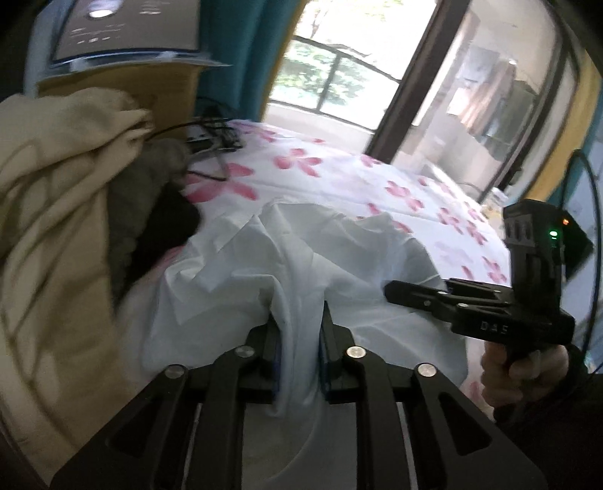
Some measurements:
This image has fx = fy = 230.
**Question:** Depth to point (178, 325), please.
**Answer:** Estimated at 11.8 cm.

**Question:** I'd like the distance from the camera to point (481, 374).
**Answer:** Roughly 18.7 cm.

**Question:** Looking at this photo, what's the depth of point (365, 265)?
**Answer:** Somewhere near 16.3 cm.

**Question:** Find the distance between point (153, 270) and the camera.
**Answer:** 15.8 cm, roughly.

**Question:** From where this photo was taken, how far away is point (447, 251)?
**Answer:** Roughly 35.4 cm from the viewpoint.

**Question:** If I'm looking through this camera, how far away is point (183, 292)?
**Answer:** Around 12.7 cm.

